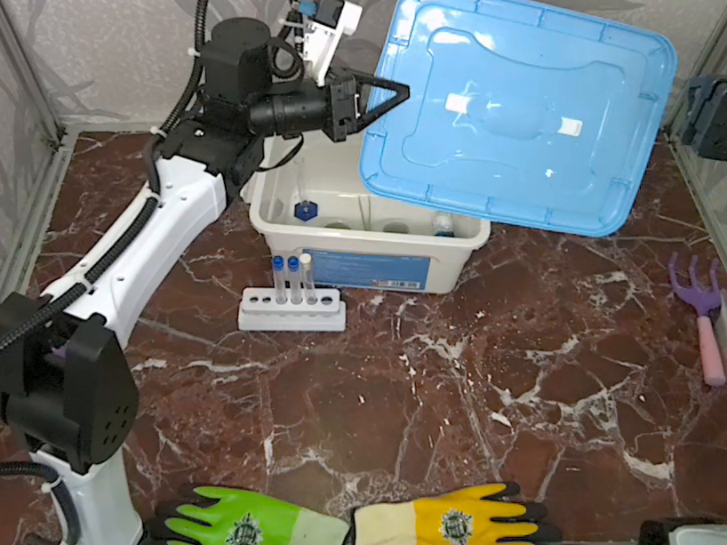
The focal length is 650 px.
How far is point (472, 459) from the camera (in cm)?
86.3
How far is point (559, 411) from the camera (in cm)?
90.4
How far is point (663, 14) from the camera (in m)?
1.114
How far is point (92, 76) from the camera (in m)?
1.197
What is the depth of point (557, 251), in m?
1.071
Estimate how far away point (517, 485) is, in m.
0.837
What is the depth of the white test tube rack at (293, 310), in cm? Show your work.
Physical span ≈ 16.3 cm
Endpoints: (238, 310), (348, 310)
Span in the image = 348 - 238 = 110 px
Distance = focal length × physical span / span in the image = 650 × 16.3 / 110 = 96.3 cm
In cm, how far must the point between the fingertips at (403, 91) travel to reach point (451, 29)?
8.5
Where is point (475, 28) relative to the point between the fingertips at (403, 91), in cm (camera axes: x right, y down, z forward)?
7.8, -6.6, -1.4
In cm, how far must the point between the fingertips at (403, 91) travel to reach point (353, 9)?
11.2
